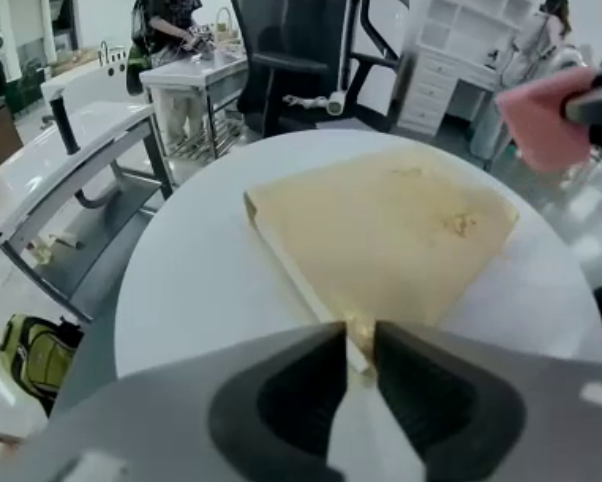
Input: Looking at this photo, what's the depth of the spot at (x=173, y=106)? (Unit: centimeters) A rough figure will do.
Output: 173 centimeters from the camera.
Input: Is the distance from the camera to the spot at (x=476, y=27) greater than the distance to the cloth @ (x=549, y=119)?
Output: yes
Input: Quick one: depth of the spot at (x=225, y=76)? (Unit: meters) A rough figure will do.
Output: 1.18 meters, roughly.
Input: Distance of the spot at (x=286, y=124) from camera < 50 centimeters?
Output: no
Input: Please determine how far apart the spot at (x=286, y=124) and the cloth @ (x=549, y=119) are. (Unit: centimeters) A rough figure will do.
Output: I get 80 centimeters.
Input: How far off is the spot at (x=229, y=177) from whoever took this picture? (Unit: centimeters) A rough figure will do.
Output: The depth is 28 centimeters.
